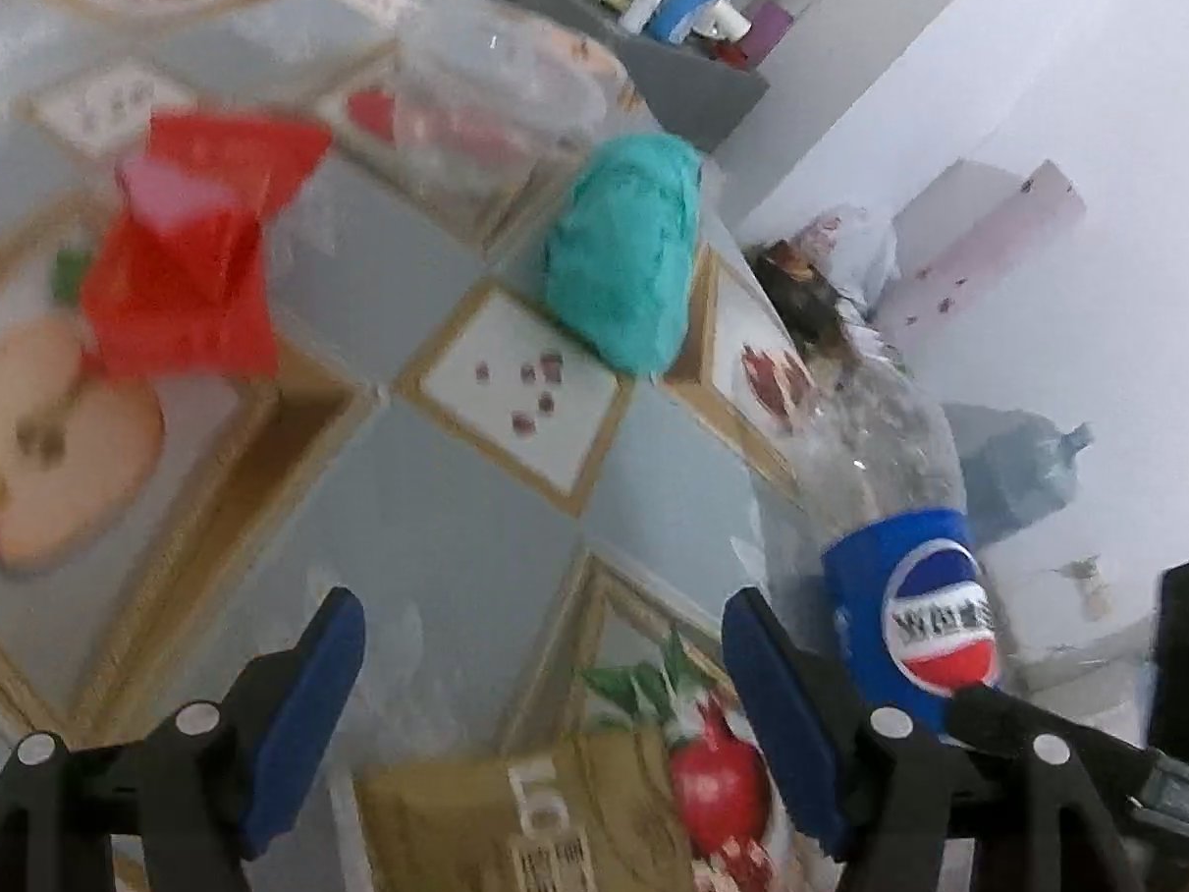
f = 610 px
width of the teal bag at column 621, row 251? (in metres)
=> 0.054 metres
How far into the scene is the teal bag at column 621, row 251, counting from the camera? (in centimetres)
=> 19.5 centimetres
